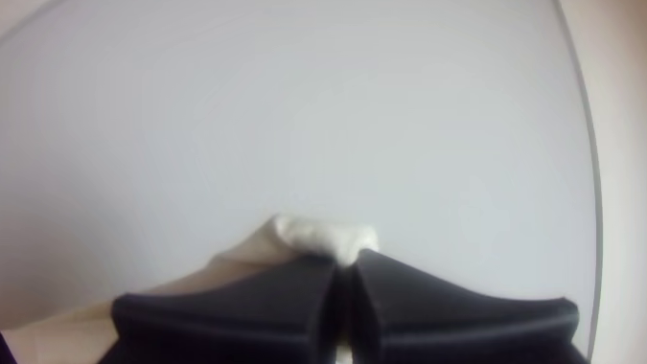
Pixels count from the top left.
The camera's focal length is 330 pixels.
Euclidean the point at (x=529, y=158)–the point at (x=542, y=73) (cm) = 17.7
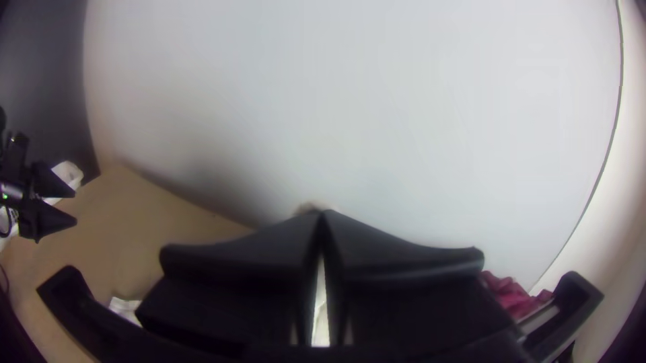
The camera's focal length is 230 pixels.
Euclidean the point at (x=333, y=67)–the point at (x=468, y=109) (cm) = 26.5
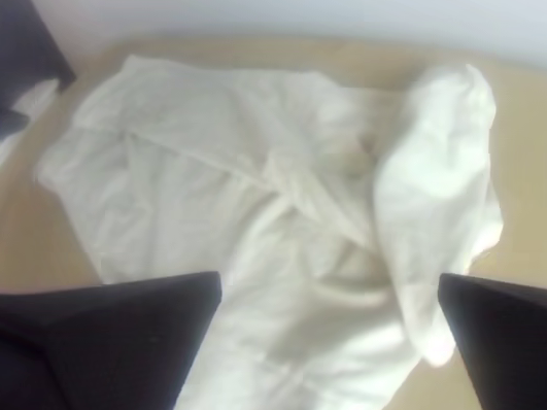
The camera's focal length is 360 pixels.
Euclidean the point at (x=88, y=166)–the point at (x=507, y=172) (cm) = 47.6
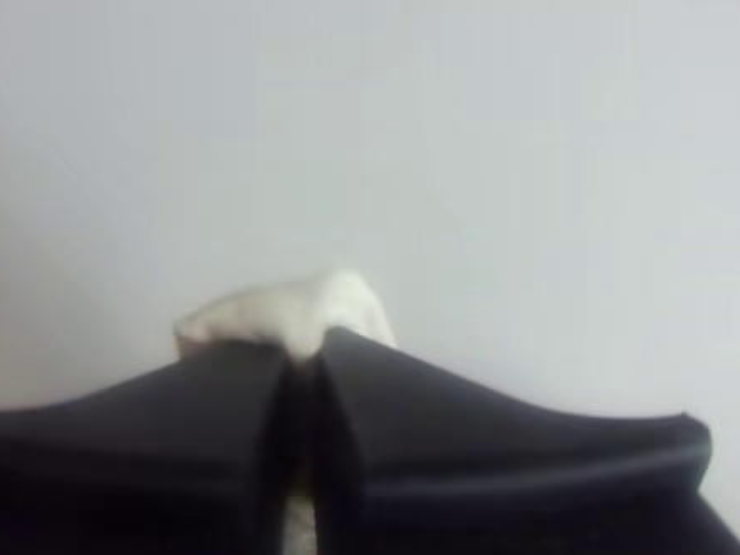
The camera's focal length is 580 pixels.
Euclidean the point at (x=408, y=124)–the point at (x=734, y=381) (cm) = 43.0
